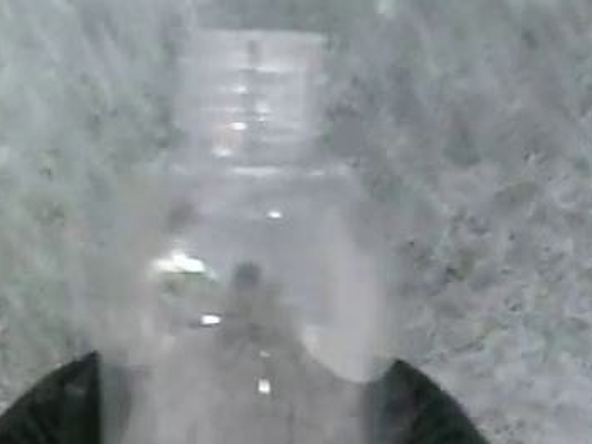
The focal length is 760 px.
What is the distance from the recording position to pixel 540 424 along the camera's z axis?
13.8 centimetres

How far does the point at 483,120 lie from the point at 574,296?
35 millimetres

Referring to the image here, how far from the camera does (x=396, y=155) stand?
121 millimetres

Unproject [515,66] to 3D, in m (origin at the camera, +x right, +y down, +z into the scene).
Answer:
(0.033, -0.024, 0.120)

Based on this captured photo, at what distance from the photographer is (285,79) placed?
0.373 ft

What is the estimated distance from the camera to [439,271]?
0.417ft

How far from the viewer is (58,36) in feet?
0.358

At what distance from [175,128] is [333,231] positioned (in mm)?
29

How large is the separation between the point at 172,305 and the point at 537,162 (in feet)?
0.204

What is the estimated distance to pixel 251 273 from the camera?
0.117 m

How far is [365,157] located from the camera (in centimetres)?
12.0

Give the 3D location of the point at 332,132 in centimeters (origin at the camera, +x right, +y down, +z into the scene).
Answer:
(0.5, -1.4, 11.7)

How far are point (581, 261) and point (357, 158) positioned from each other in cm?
4.3

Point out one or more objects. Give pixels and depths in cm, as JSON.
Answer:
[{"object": "bottle", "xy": [251, 271], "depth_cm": 11.7}]

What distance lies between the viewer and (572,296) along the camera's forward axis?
0.132 m
